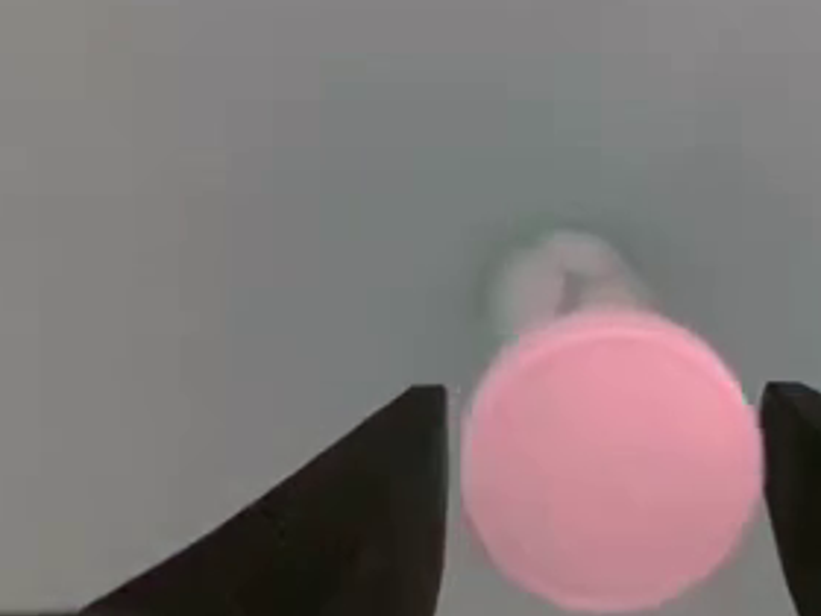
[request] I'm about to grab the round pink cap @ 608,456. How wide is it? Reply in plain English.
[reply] To grasp the round pink cap @ 608,456, the gripper must open about 2.5 cm.
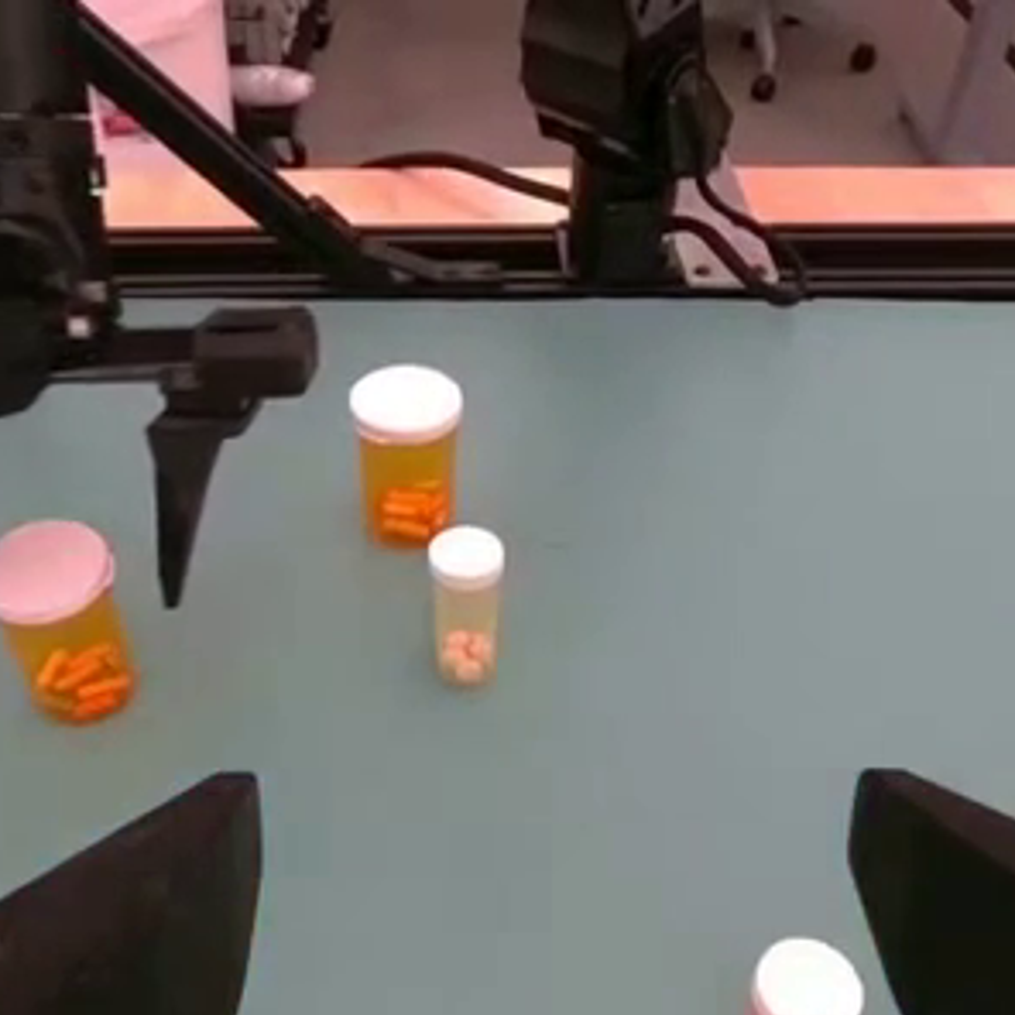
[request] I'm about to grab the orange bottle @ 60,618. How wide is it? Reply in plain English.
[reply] To grasp the orange bottle @ 60,618, the gripper must open about 3.7 cm.
